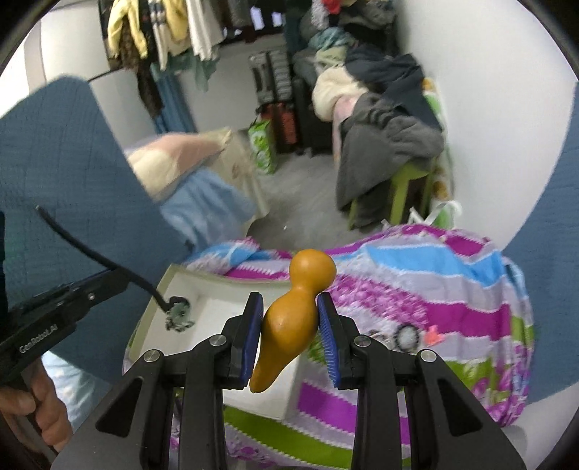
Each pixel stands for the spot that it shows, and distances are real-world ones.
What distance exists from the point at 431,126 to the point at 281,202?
89.7cm

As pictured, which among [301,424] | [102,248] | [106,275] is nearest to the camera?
[106,275]

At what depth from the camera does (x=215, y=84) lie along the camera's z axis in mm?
1767

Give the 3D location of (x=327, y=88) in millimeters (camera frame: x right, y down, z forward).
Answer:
(218, -840, 996)

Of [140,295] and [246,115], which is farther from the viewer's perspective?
[246,115]

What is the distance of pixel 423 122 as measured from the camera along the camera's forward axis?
2.092ft

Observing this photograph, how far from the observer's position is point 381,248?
0.44 m

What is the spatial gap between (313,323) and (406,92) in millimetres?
1015

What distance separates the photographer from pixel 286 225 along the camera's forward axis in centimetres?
114.5

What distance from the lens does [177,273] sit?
356 millimetres

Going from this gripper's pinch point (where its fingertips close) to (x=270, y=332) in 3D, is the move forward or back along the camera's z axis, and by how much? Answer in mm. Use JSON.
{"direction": "back", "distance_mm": 27}

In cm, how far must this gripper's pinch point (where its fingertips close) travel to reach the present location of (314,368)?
23.5

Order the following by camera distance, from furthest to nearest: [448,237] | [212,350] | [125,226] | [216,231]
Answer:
1. [216,231]
2. [448,237]
3. [125,226]
4. [212,350]

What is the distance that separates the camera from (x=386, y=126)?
1.967 feet

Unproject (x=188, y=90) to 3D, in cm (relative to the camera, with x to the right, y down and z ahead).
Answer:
(-107.1, -162.3, 182.2)

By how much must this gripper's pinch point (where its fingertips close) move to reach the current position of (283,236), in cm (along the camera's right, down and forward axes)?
(-2.1, -5.8, 96.2)

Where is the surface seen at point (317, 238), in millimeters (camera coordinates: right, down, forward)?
(139, -12, 1051)

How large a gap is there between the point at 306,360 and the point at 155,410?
30.4 cm

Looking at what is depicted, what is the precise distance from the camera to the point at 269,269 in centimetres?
43.2

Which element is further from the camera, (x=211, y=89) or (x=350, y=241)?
(x=211, y=89)

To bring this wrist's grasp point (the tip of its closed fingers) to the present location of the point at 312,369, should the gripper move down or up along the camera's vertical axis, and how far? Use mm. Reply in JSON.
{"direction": "down", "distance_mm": 160}

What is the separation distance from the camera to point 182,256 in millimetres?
458

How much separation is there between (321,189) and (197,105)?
1.81m

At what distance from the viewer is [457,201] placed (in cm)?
67.8

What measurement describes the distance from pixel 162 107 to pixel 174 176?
1430mm

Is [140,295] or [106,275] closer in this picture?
[106,275]

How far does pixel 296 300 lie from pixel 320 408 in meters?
0.25
